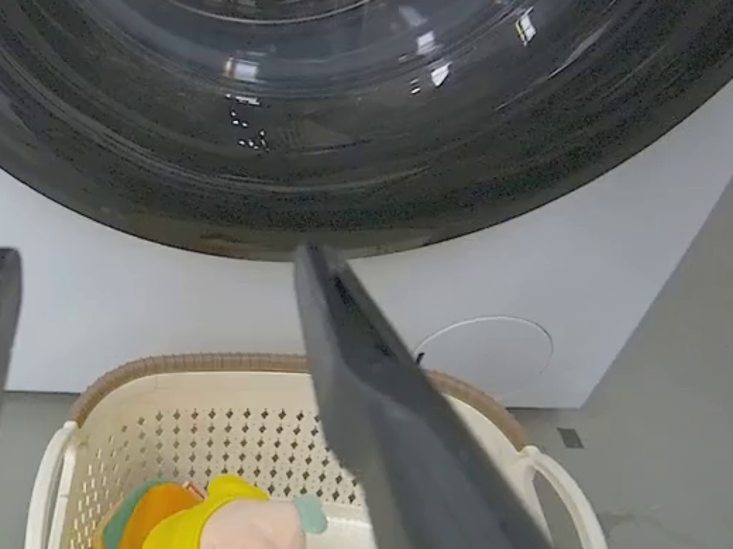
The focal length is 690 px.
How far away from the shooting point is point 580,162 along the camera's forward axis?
41.6 centimetres

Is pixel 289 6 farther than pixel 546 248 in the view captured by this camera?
No

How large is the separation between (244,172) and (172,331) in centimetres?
18.4

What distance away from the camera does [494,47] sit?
39.0 centimetres

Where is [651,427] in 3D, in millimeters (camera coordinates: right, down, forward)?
(249, 138, 719)

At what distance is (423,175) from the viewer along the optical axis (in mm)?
409

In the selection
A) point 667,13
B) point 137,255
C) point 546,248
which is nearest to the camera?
point 667,13

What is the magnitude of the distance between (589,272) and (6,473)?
475 millimetres

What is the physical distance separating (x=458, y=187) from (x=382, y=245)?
56 mm

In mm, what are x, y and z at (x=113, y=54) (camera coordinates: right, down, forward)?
(-139, -123, 358)

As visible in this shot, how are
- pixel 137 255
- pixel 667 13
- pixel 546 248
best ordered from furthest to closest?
pixel 546 248
pixel 137 255
pixel 667 13

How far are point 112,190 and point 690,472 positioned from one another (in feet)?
1.850

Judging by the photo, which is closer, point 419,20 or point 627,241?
point 419,20

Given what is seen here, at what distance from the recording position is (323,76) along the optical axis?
414 millimetres

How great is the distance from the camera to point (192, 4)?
1.283 ft

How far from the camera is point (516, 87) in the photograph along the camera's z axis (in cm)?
38.8

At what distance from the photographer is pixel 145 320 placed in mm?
505

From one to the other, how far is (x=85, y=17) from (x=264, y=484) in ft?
1.246

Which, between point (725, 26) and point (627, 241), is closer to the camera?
point (725, 26)

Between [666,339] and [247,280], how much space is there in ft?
1.640

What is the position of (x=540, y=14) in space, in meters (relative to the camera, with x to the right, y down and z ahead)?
(0.088, -0.136, 0.384)

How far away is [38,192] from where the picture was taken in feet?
1.219

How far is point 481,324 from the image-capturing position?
0.568 m
